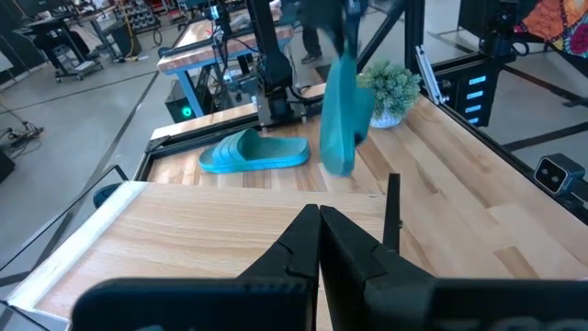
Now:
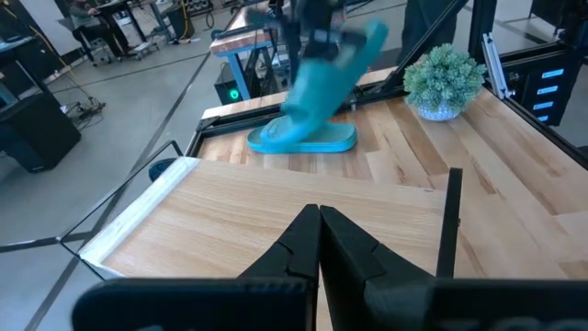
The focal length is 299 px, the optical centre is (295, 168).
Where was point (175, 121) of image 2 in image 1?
[125, 143]
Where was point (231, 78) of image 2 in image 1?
[182, 96]
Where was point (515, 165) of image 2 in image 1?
[453, 165]
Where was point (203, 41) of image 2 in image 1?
[151, 59]
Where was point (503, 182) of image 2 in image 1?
[444, 181]
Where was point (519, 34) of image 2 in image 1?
[451, 45]
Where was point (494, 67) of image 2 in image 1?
[428, 76]
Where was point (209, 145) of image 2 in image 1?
[159, 167]
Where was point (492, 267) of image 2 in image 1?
[439, 262]
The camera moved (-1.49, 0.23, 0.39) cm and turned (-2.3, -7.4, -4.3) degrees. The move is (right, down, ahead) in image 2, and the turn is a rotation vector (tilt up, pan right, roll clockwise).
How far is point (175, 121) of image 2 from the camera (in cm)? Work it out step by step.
In image 1: (125, 143)
Lens distortion: small
Without the rotation = (125, 143) rotated by (2.3, 7.4, 4.3) degrees = (175, 122)
Parallax in y = 122 - 121 = 1 px, too small to triangulate
Depth ~ 318.4 cm
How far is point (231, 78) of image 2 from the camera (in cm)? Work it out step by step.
In image 1: (182, 96)
Lens distortion: small
Without the rotation = (182, 96) rotated by (2.3, 7.4, 4.3) degrees = (229, 80)
Parallax in x = 229 - 231 = -2 px, too small to triangulate
Depth ~ 215.5 cm
